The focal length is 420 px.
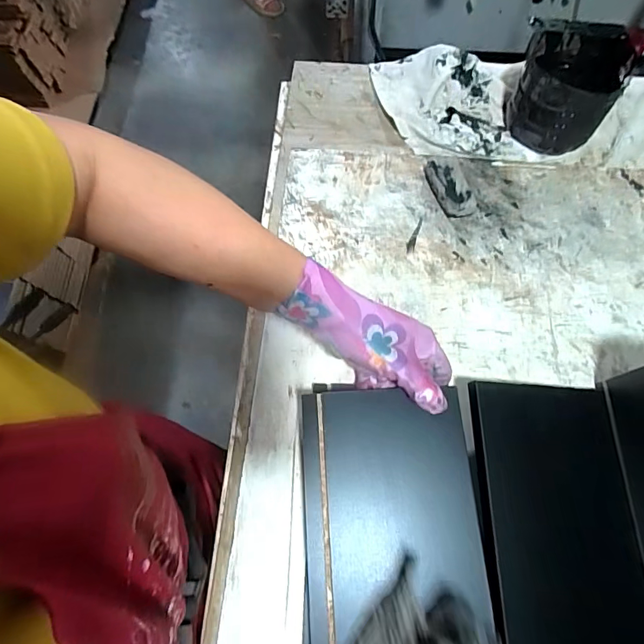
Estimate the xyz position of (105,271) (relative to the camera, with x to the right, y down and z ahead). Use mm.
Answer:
(-779, -185, 1518)

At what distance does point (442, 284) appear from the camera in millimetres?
433

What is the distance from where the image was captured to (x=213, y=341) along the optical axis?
4.529ft

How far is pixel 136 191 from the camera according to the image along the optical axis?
267 millimetres

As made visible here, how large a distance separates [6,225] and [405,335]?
10.10 inches

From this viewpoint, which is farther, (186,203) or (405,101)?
(405,101)

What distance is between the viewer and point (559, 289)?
1.416 ft

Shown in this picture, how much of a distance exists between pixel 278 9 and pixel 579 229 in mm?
2184

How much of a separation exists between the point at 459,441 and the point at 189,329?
118.2cm

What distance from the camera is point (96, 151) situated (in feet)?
0.855

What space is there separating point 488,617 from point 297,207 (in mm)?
403

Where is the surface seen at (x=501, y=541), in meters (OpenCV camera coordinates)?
(0.192, 0.234, 0.458)

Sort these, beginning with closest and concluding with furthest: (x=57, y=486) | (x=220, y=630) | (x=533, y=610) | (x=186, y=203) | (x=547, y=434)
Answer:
(x=57, y=486)
(x=186, y=203)
(x=220, y=630)
(x=533, y=610)
(x=547, y=434)

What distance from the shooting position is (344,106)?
52.7 centimetres

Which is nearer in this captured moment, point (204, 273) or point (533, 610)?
point (204, 273)

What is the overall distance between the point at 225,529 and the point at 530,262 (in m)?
0.391

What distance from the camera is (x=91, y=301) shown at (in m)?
1.469

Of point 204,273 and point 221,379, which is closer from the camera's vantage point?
point 204,273

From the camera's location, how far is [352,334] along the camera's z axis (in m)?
0.316

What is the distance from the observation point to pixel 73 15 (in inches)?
73.45

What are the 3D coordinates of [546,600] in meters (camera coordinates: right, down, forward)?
(0.214, 0.265, 0.409)

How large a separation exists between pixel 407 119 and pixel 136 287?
1258 mm

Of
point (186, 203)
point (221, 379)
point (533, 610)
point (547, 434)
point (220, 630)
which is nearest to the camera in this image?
point (186, 203)
